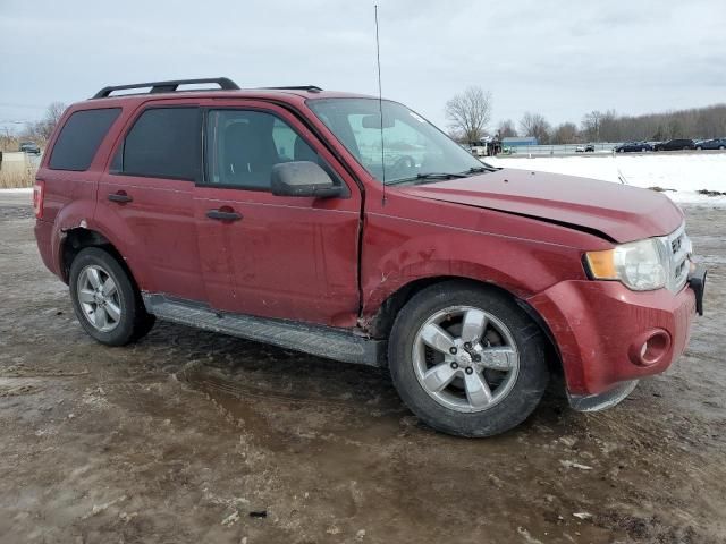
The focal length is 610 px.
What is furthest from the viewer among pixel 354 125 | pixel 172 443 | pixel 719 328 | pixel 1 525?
pixel 719 328

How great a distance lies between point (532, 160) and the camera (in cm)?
3569

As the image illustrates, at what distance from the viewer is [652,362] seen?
2879 millimetres

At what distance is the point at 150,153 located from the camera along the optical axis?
172 inches

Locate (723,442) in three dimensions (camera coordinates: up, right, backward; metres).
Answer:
(-0.87, 1.83, -3.08)

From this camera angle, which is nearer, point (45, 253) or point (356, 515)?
point (356, 515)

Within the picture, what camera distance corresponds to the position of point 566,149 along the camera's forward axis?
66438 millimetres

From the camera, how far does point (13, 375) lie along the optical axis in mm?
4305

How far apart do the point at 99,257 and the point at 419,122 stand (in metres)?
2.69

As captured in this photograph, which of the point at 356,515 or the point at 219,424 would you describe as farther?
the point at 219,424

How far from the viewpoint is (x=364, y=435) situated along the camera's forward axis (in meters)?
3.29

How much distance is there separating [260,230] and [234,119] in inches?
32.7

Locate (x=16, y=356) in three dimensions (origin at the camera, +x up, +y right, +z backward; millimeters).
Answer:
(-657, -2694, -4707)

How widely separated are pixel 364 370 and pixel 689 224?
25.5 feet

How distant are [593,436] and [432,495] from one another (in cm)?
103

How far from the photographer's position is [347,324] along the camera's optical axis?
354cm

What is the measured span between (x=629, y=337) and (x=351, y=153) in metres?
1.79

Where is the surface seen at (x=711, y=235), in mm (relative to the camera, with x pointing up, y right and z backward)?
(539, 5104, -8859)

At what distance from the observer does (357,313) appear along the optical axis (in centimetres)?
348

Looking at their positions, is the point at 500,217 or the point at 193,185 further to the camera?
the point at 193,185

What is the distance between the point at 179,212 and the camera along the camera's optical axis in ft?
13.4

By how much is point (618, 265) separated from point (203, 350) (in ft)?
10.4

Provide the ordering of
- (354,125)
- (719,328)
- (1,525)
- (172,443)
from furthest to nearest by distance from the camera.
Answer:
(719,328) → (354,125) → (172,443) → (1,525)
